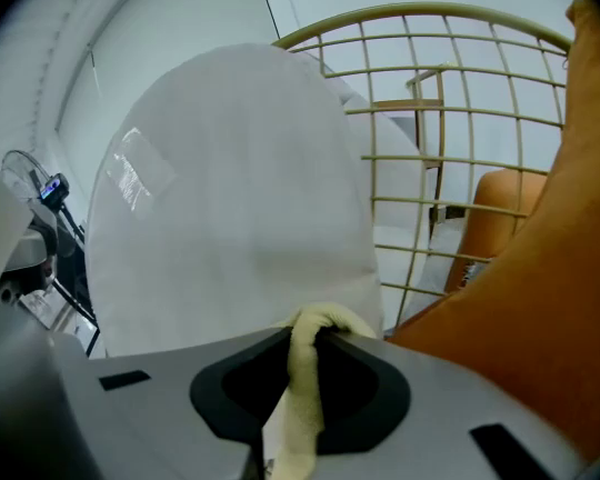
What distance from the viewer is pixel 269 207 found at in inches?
4.89

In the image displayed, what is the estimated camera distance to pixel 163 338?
0.386 ft

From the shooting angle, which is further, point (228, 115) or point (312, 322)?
point (228, 115)

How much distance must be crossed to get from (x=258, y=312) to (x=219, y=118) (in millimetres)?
166

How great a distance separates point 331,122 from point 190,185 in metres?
0.129

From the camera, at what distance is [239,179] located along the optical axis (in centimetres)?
12.4

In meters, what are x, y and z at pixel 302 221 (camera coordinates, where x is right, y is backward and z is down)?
(0.002, -0.126, -0.014)

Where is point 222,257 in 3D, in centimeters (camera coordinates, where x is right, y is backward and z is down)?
(-6.0, -12.5, 1.3)

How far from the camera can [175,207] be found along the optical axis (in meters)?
0.126

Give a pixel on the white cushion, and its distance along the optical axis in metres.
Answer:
[231, 208], 0.125 metres

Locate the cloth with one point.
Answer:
(291, 408)

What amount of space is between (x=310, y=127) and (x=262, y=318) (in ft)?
0.511

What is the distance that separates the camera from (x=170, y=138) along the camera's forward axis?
12.5 cm

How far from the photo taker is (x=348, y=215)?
0.432ft

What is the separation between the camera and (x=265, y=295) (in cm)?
12.4

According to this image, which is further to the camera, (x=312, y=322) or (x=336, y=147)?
(x=336, y=147)

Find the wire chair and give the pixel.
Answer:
[440, 15]

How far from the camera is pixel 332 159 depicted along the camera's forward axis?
0.126 metres

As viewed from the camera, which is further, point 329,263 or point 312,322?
point 329,263
